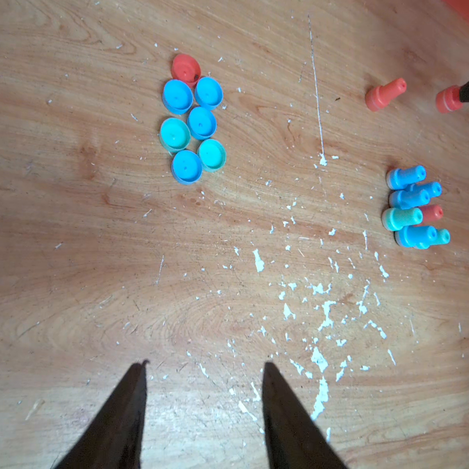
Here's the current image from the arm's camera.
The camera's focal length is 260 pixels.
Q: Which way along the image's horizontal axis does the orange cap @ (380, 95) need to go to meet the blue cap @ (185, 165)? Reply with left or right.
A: Left
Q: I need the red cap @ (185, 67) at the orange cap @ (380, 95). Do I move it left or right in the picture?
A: Right
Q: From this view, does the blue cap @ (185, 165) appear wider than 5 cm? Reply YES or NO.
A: NO
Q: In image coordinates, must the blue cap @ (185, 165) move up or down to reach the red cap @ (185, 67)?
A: Up
